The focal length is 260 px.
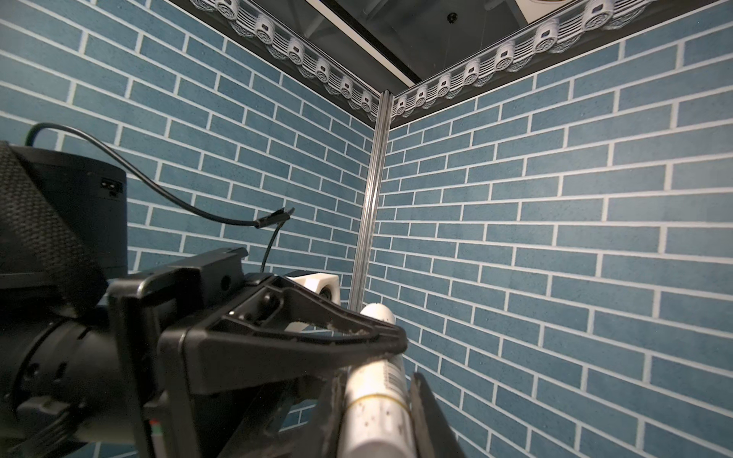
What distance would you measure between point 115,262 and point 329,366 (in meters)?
0.132

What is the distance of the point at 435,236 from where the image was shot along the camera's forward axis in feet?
2.118

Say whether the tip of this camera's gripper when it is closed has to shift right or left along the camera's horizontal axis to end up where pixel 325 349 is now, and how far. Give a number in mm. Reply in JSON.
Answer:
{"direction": "left", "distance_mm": 17}

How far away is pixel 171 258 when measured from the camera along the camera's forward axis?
520 mm

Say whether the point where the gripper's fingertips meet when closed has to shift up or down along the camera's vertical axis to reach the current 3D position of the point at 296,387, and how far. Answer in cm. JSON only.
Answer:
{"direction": "down", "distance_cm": 2.5}

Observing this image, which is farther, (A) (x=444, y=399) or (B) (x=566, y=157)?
(A) (x=444, y=399)

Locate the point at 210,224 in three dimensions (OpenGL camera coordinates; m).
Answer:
(-0.354, 0.031, -0.562)

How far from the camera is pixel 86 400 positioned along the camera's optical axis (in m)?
0.101

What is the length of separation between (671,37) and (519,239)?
341 millimetres

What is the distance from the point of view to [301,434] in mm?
67

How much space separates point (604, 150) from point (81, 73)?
34.19 inches

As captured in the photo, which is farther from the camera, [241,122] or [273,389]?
[241,122]

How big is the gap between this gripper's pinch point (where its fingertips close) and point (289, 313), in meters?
0.060

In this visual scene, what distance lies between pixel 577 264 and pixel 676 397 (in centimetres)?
18.5

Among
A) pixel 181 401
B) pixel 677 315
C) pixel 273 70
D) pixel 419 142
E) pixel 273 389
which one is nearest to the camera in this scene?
pixel 181 401

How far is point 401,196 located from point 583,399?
557 millimetres

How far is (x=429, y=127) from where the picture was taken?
71.9cm

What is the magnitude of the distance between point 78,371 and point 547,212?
57.4 centimetres

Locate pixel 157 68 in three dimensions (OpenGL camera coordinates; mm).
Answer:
(-410, 306, -492)

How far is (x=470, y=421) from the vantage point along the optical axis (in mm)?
514

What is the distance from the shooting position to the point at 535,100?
513 mm

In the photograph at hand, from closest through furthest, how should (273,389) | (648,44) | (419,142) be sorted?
(273,389), (648,44), (419,142)

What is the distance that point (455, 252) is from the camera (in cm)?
59.6

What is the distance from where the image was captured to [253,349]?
92mm

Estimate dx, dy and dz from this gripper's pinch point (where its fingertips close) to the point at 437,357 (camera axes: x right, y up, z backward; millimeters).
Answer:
(148, -201, -497)

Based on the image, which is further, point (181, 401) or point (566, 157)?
point (566, 157)

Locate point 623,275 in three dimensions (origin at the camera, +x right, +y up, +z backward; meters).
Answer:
(0.368, -0.048, -0.379)
